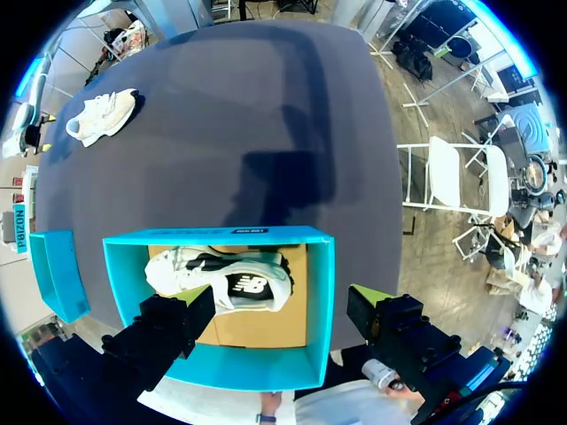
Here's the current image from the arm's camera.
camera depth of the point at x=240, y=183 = 14 inches.
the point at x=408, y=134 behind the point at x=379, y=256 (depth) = 32 inches.
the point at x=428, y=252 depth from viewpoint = 49 inches.
